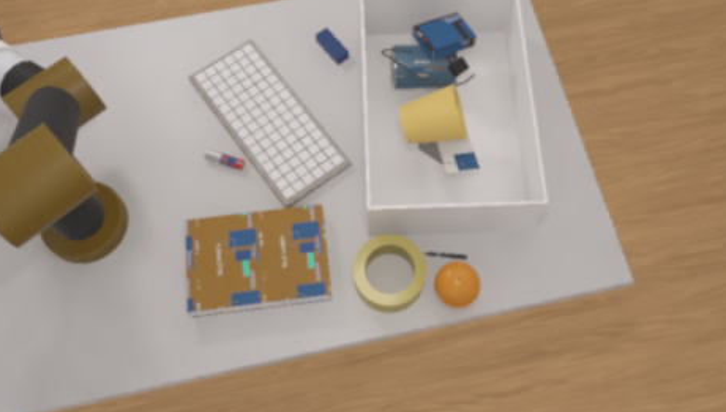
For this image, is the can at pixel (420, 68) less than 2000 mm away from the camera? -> yes
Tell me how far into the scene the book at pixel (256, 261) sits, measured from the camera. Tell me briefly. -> 1123 mm, roughly.
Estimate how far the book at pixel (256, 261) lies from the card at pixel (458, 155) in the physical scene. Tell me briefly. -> It's about 350 mm.
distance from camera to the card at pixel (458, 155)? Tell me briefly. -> 1148 mm or so.
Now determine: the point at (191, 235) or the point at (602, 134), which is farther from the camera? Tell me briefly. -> The point at (602, 134) is farther.
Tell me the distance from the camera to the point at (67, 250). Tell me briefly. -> Estimated at 1133 mm.
